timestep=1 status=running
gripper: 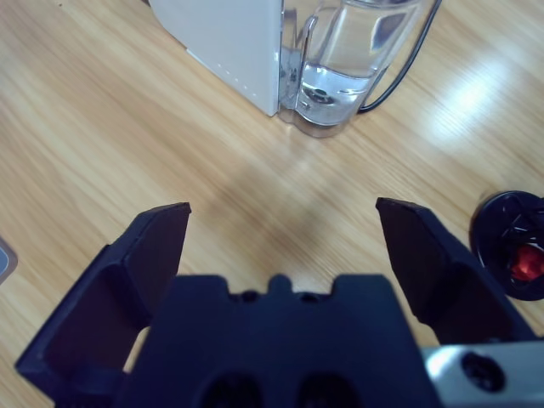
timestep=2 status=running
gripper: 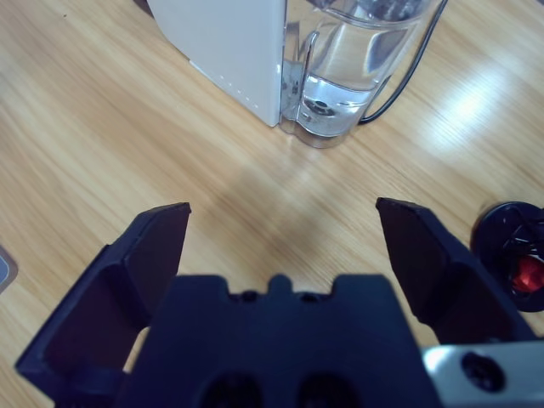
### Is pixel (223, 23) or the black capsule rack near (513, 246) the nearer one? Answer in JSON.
{"value": "pixel (223, 23)"}

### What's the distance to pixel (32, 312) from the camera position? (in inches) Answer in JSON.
{"value_in": 8.8}

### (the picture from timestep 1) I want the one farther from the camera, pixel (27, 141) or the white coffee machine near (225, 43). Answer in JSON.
{"value": "pixel (27, 141)"}

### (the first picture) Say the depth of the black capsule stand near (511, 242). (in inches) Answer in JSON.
{"value_in": 9.6}

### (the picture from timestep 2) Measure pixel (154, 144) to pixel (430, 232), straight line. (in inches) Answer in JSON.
{"value_in": 10.4}

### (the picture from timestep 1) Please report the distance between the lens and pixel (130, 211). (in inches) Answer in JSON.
{"value_in": 9.6}

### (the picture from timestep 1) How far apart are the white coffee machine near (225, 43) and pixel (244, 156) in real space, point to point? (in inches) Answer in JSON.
{"value_in": 3.8}

